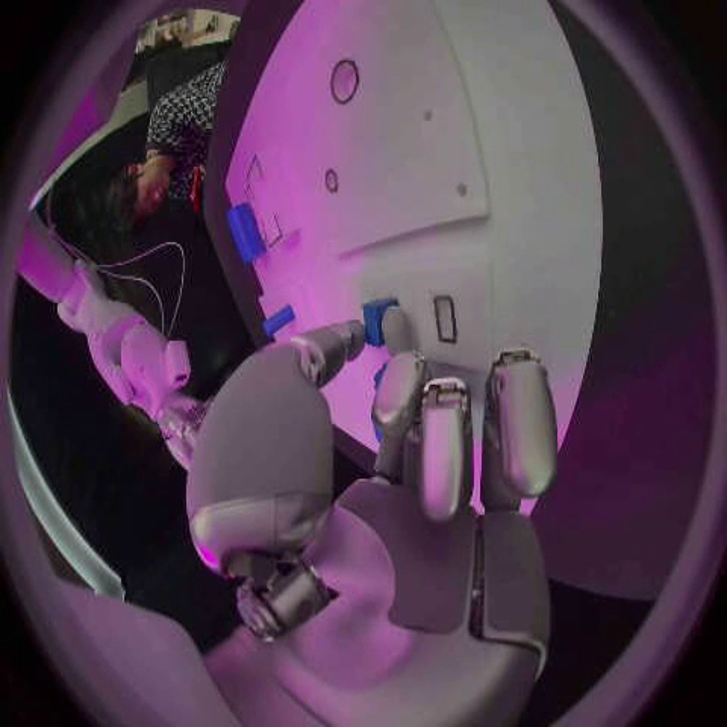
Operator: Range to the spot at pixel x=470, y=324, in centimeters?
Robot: 10.2 cm.
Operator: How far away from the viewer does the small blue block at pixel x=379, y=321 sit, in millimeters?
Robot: 129 mm.
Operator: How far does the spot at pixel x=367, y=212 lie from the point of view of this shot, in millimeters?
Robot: 110 mm.
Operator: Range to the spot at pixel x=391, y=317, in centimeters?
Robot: 12.3 cm.
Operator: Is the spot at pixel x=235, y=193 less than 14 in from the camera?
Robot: Yes.
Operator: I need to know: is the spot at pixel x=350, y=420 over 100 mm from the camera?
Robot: Yes.
